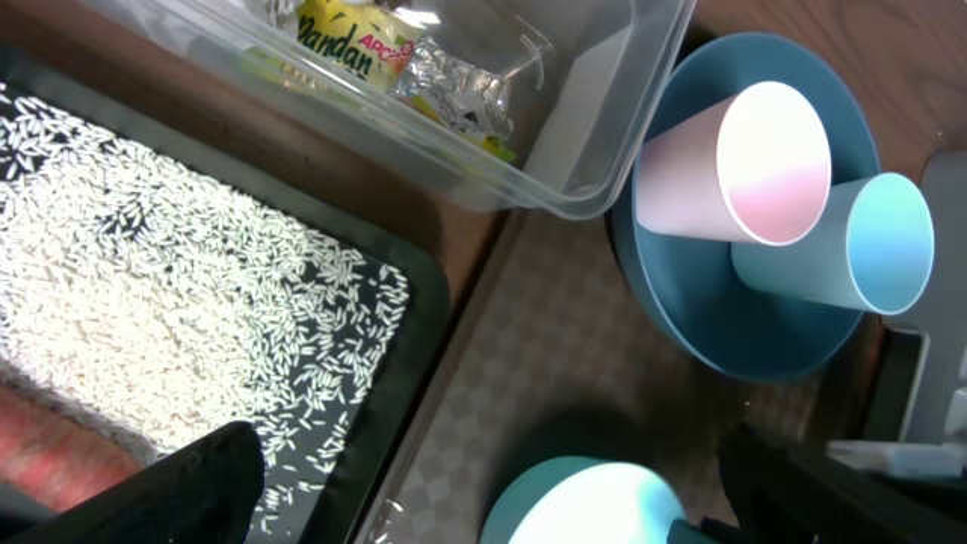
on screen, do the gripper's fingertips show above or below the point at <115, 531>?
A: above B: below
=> A
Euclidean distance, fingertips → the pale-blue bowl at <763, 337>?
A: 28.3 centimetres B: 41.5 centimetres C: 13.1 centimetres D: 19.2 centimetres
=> A
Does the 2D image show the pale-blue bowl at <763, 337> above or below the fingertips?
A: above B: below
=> A
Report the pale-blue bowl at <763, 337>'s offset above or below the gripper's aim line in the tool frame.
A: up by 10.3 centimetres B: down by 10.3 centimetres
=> B
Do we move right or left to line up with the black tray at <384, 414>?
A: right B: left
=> B
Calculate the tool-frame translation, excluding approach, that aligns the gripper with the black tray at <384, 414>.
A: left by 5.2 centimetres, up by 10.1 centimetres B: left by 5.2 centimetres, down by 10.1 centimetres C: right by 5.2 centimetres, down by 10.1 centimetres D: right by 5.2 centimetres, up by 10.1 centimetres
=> B
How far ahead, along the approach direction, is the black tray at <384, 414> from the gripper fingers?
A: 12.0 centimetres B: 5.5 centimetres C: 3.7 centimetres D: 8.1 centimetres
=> A
